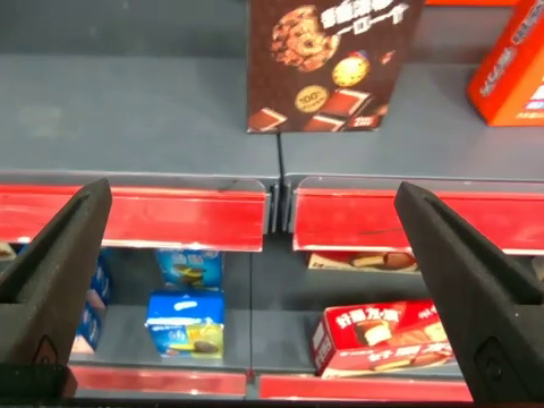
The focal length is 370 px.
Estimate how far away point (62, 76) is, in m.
0.302
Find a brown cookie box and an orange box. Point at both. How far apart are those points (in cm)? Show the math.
Brown cookie box: pixel (326, 62), depth ≈ 21.1 cm
Orange box: pixel (537, 62), depth ≈ 21.5 cm
Gap in the image plane ≈ 12.5 cm
Depth gap = 21.5 - 21.1 = 0.4 cm
Straight-line distance = √(gap in the image plane² + depth gap²) = √(12.5² + 0.4²) = 12.5 cm
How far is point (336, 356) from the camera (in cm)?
46.6
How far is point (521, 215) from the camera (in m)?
0.220
